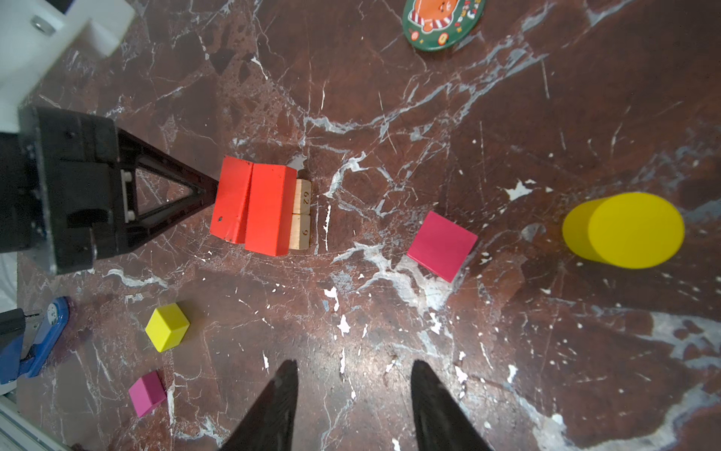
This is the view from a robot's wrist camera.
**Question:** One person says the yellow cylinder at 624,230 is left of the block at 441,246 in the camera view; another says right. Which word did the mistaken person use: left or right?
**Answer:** left

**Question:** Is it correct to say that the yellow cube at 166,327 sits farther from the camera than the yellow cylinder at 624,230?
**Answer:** yes

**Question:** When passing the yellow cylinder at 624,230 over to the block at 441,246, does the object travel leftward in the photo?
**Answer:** yes

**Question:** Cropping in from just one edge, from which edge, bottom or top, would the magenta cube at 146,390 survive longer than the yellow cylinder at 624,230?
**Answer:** top

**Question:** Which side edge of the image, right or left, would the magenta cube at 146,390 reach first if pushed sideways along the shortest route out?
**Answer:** left

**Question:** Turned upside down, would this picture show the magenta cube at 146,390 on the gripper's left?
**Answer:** no

